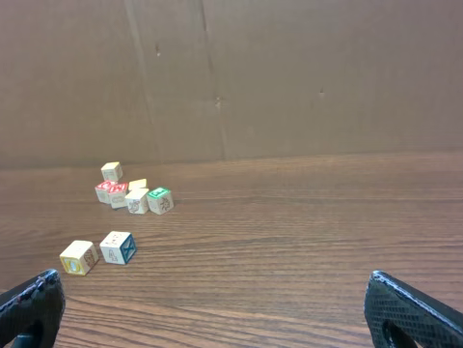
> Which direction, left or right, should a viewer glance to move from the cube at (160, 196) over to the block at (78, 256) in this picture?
Left.
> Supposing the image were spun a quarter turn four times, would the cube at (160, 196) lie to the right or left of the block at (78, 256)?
Right.
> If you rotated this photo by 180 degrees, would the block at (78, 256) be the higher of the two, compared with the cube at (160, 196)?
Yes.
